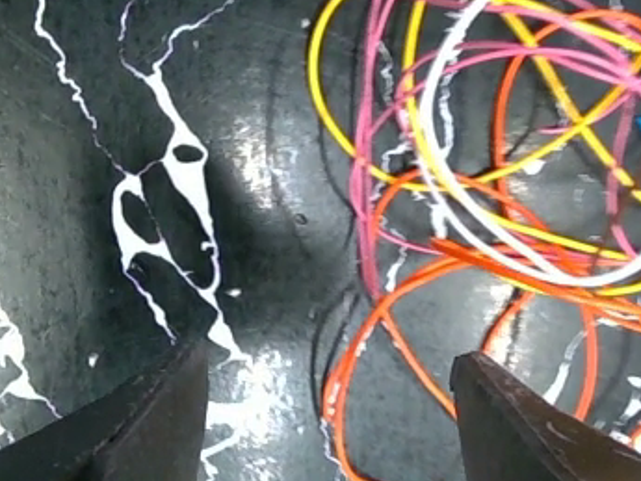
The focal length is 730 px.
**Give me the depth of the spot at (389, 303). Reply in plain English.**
Along the camera's viewing axis, the spot at (389, 303) is 19.1 centimeters out.

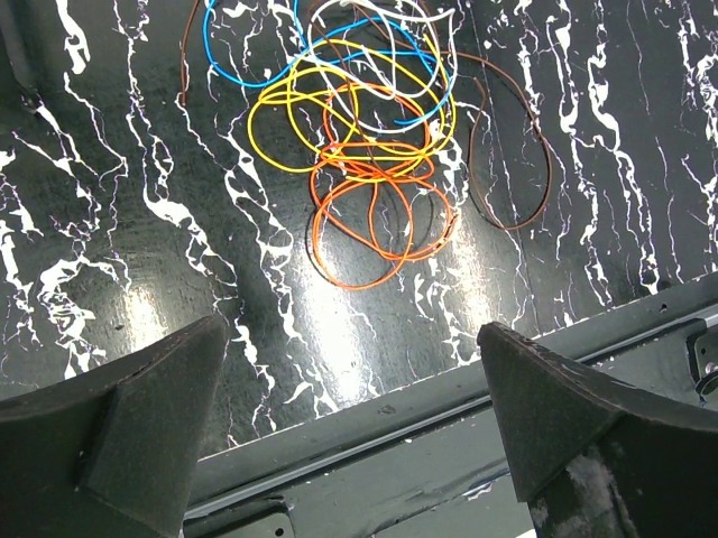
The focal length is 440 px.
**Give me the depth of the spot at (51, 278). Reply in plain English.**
Along the camera's viewing axis, the spot at (51, 278) is 28.0 centimeters out.

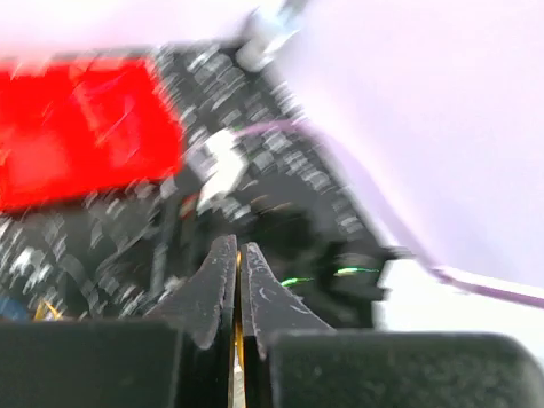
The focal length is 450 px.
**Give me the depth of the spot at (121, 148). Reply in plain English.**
Along the camera's viewing axis, the spot at (121, 148) is 67.8 centimeters out.

